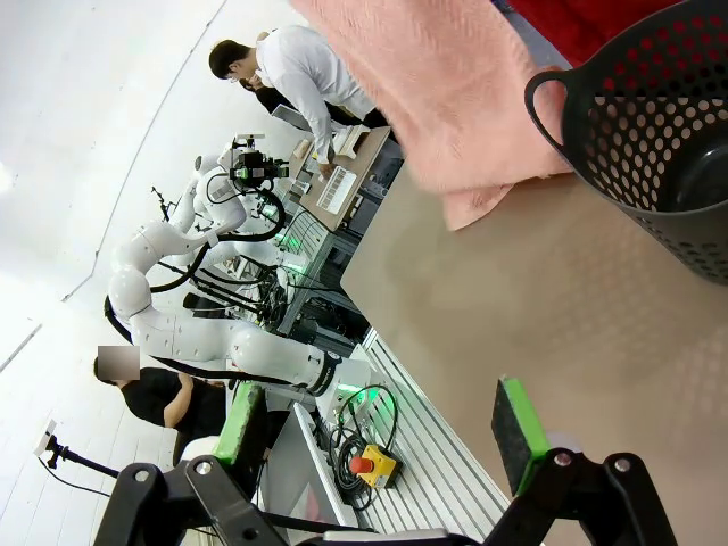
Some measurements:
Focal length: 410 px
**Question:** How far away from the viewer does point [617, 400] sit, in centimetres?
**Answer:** Approximately 38.5cm.

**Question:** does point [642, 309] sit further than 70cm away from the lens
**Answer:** no

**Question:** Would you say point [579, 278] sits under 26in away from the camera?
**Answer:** yes

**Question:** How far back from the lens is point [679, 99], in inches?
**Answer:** 12.8in.

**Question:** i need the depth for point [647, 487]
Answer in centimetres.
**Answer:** 8.3cm, roughly.

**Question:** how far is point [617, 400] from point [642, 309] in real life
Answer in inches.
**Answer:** It's about 4.3in.

